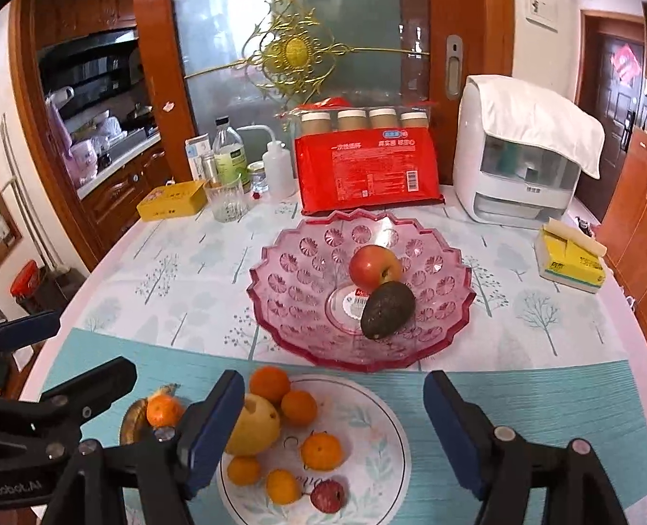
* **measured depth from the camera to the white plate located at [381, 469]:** 23.0 cm
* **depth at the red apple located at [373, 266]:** 37.4 cm
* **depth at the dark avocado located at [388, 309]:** 32.3 cm
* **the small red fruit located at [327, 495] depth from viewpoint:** 19.4 cm
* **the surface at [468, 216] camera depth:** 55.1 cm
